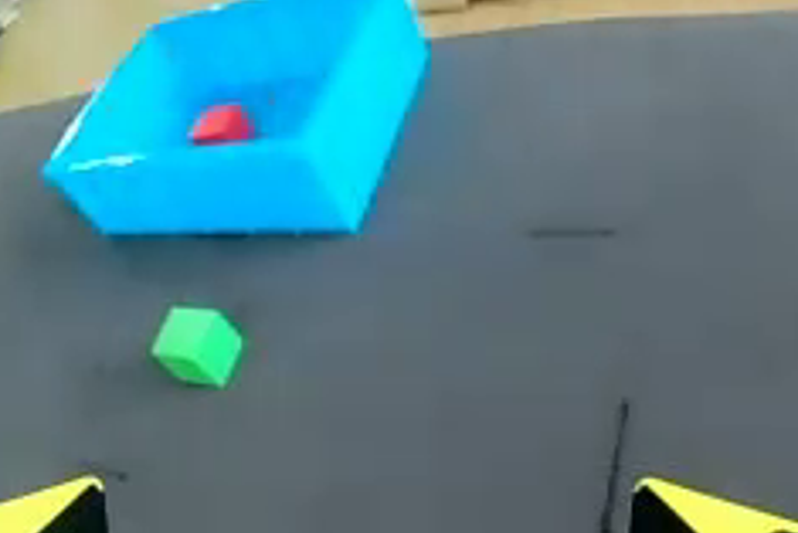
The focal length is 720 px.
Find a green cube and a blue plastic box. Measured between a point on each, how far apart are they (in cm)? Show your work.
Green cube: at (202, 351), depth: about 35.3 cm
Blue plastic box: at (320, 151), depth: about 36.5 cm
Gap in the image plane: about 11.8 cm
Depth gap = 36.5 - 35.3 = 1.2 cm
Total distance = sqrt(gap in the image plane^2 + depth gap^2) = sqrt(11.8^2 + 1.2^2) = 11.9 cm
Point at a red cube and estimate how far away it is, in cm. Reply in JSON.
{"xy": [222, 123], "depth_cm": 47.1}
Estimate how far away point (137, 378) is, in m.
0.397
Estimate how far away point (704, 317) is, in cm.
28.8
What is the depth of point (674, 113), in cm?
37.2
